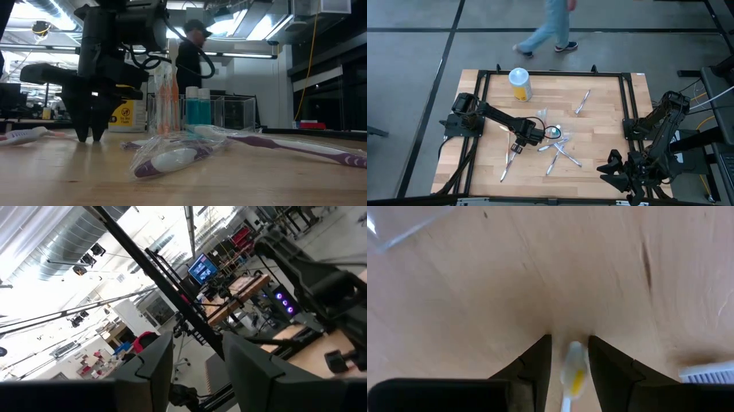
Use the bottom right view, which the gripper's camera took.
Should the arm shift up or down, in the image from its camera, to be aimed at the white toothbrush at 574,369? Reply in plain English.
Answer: Looks like down.
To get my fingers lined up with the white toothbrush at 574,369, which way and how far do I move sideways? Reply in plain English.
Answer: Probably 0.4 cm right.
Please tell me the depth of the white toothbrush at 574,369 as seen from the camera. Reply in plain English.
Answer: Depth: 11.6 cm.
